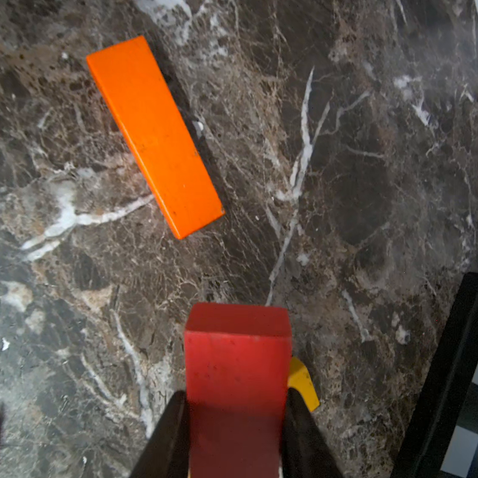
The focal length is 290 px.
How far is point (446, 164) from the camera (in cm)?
23.0
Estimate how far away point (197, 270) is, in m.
0.167
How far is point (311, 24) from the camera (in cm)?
18.2
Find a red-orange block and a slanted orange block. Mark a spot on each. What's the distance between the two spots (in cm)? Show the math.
Red-orange block: pixel (235, 337), depth ≈ 7.5 cm
Slanted orange block: pixel (125, 68), depth ≈ 13.4 cm
Gap in the image plane ≈ 11.1 cm
Depth gap = 13.4 − 7.5 = 5.9 cm
Straight-line distance = √(gap in the image plane² + depth gap²) = √(11.1² + 5.9²) = 12.6 cm
